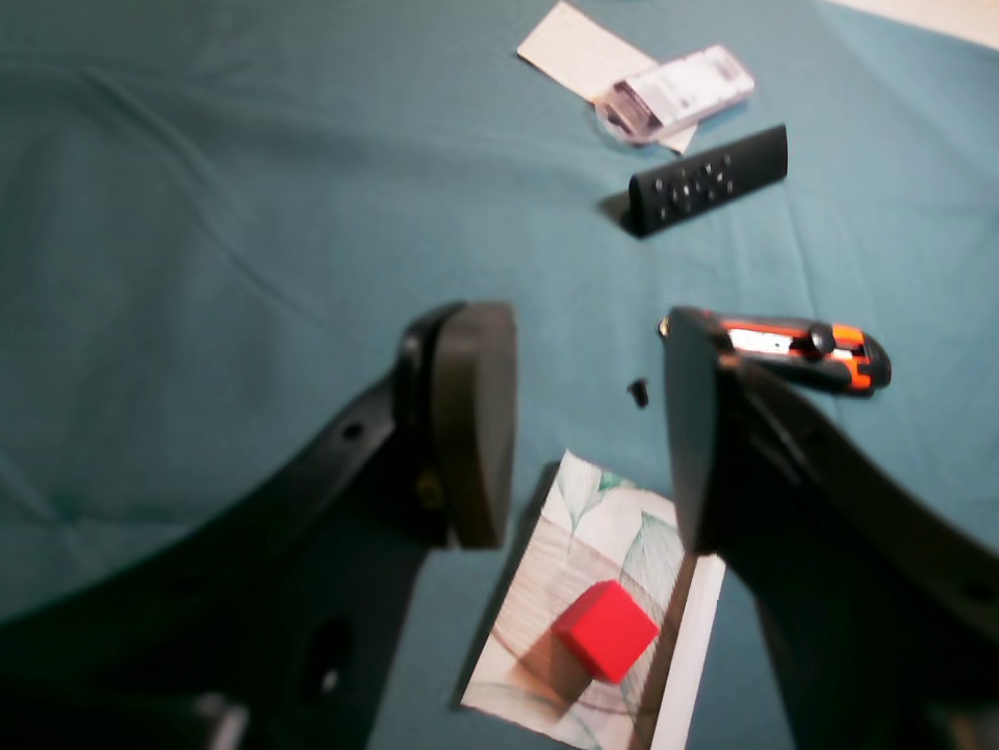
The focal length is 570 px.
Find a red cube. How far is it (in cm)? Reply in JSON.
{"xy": [605, 628], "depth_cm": 24.2}
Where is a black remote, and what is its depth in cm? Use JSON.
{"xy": [696, 183], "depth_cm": 38.2}
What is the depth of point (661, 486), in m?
0.311
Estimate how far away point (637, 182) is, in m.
0.355
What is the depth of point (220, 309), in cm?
27.1
